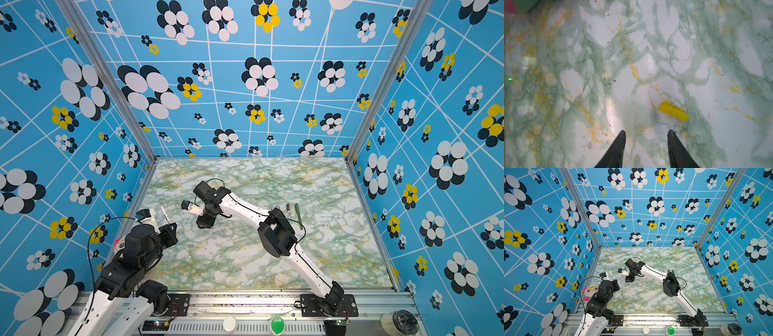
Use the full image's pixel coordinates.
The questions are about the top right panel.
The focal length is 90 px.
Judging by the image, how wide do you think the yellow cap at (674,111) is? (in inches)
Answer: 0.5
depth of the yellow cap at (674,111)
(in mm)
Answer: 128
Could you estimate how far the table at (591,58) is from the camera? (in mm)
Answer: 156
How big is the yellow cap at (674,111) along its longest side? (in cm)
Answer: 4.1
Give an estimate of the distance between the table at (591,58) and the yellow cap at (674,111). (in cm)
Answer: 15.1
